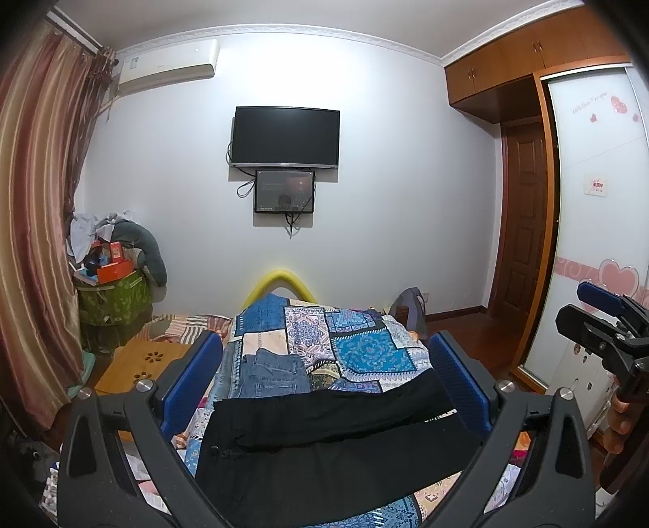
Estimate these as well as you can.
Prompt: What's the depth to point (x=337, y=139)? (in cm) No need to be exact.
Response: 158 centimeters

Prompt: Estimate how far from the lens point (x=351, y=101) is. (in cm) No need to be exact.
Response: 159 centimeters

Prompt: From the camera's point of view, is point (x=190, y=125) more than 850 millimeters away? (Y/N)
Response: Y

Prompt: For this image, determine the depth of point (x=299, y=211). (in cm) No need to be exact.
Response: 165 centimeters

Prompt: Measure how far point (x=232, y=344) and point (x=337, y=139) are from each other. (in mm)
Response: 1438 millimeters

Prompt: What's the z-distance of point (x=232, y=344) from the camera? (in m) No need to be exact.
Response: 0.85 meters

